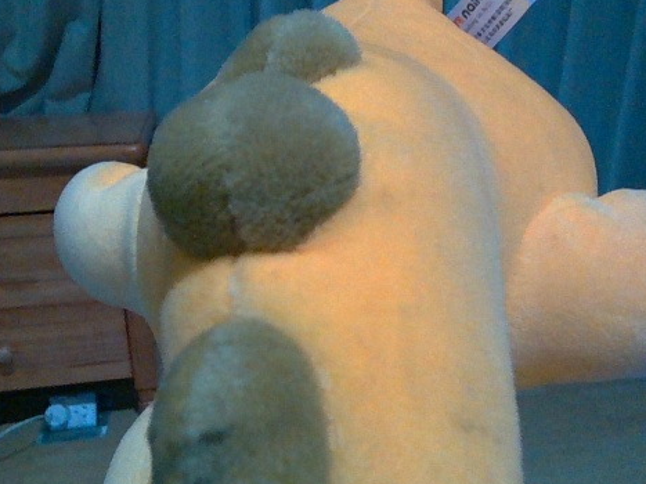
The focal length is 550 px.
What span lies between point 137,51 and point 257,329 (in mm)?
1111

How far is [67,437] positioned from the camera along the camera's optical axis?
2.973ft

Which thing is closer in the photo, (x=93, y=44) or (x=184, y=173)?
(x=184, y=173)

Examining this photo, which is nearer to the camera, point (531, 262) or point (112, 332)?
point (531, 262)

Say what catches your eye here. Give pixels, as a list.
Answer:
- orange-yellow plush toy [392, 320]

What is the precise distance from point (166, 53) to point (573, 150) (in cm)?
105.5

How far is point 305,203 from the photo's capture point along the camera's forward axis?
0.230 ft

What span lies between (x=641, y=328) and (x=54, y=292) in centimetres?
86.8

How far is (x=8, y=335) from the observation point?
0.84m

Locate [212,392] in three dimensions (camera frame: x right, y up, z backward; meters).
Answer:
(-0.013, -0.017, -0.062)

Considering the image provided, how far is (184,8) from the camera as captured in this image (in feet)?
3.43

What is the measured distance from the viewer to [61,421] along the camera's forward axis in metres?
0.93

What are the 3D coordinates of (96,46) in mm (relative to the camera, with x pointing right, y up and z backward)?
(-447, 386, -1049)

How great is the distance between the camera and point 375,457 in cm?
6.6

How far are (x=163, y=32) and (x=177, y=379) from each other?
3.667ft

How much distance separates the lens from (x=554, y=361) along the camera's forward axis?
0.13 meters

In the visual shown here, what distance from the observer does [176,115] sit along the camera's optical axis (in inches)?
2.83
